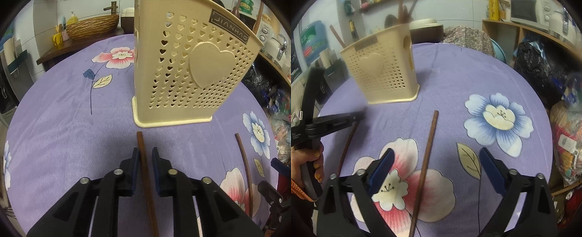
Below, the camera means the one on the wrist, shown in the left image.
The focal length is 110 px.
Query: Find the distance between the perforated cream holder at (182, 73) and the camera. (in m)
Result: 0.085
Query: Next, the distance between the purple-clothed counter at (54, 127) and the perforated cream holder at (182, 73). (in m)
Result: 0.184
Query: Now find how far point (67, 148) is from point (109, 184). (in m)
Result: 0.096
Query: Range to point (53, 115) (m)?
Result: 0.141
Query: Relative to point (109, 184), how far back does point (105, 64) sit (m)?
Result: 0.175
Query: What's the camera's distance to the purple-clothed counter at (54, 127) (m)?
Result: 0.130
